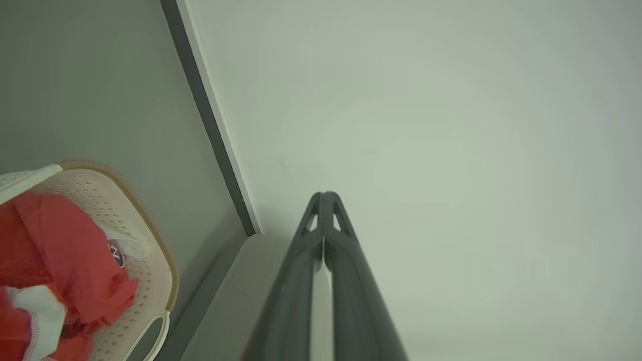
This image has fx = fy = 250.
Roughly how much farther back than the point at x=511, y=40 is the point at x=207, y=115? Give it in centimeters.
16.7 centimetres
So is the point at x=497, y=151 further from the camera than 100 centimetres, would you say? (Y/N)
N
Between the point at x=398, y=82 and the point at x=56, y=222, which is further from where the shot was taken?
the point at x=398, y=82
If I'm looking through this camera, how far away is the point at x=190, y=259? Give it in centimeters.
63.8 centimetres
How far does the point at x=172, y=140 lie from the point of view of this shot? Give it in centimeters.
57.1 centimetres
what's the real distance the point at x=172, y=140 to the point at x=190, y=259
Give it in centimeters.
31.3 centimetres
